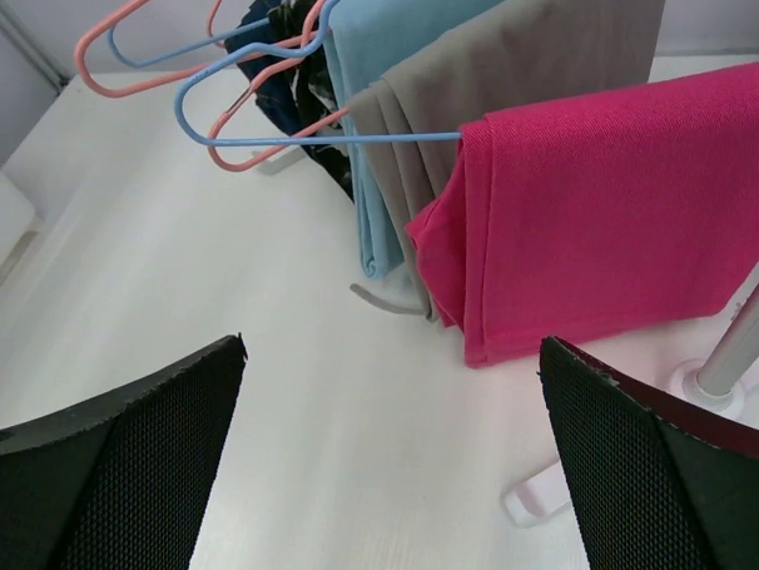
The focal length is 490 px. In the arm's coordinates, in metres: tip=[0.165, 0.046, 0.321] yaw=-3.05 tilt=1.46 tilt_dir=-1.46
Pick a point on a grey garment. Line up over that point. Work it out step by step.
Grey garment: at (578, 34)
Spot straight below the gripper: (462, 503)
Gap right in the image: about 0.120 m
Gap up in the image: about 0.273 m
Image right, in the arm's axes = (cos(yaw), sin(yaw)) = (cos(-3.05), sin(-3.05)) = (-0.996, -0.091)
Image up, in the arm's axes = (-sin(yaw), cos(yaw)) = (0.091, -0.996)
Move = gap right * image right + gap up * image up = 0.120 * (-0.996, -0.091) + 0.273 * (0.091, -0.996) = (-0.095, -0.283) m
Goal = tip + move = (0.165, 0.046) + (-0.095, -0.283) = (0.070, -0.237) m
Length of the move = sqrt((-0.095)^2 + (-0.283)^2) = 0.299 m
Lined up to begin with (within 0.02 m)? 0.299 >= 0.02, so no
